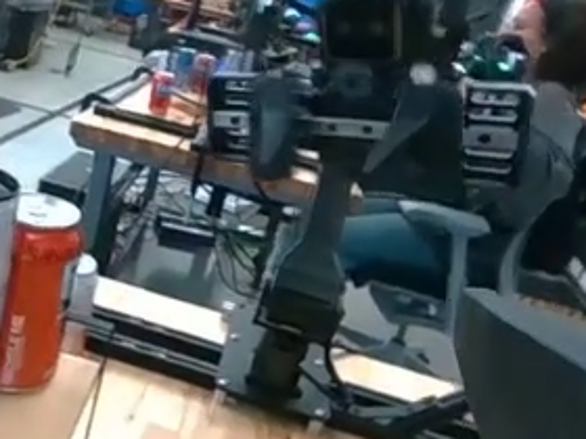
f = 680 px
For the point at column 160, row 191 versus the point at column 3, row 364, the deeper object is the point at column 160, row 191.
The point at column 74, row 53 and the point at column 478, row 297 sit about 606.3 cm from each other.
Of the point at column 337, row 368 and the point at column 478, row 297, the shallower in depth is the point at column 478, row 297.
In terms of distance to the camera, between the point at column 74, row 53 and the point at column 237, row 111 the larger belongs to the point at column 74, row 53.
